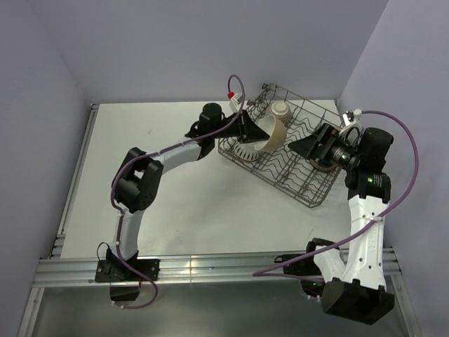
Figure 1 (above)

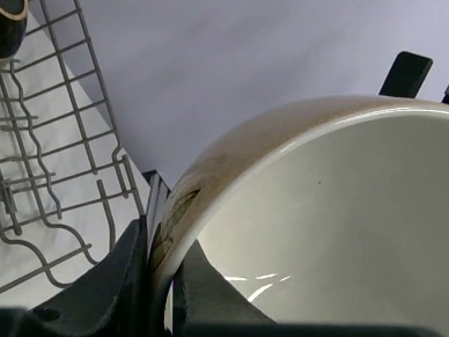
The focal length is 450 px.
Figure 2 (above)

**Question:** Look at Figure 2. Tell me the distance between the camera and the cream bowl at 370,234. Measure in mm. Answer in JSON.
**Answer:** {"result_mm": 176}

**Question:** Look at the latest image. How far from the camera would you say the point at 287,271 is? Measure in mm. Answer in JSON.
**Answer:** {"result_mm": 183}

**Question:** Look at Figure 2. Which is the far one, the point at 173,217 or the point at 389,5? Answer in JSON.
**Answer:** {"result": "point at 389,5"}

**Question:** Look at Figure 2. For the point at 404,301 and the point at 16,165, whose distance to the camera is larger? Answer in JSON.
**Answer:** {"result": "point at 16,165"}

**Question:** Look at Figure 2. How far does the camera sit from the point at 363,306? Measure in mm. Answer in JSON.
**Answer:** {"result_mm": 176}

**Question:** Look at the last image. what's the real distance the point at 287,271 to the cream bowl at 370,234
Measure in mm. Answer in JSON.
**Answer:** {"result_mm": 35}

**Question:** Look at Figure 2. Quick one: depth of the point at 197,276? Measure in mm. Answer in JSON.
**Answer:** {"result_mm": 96}

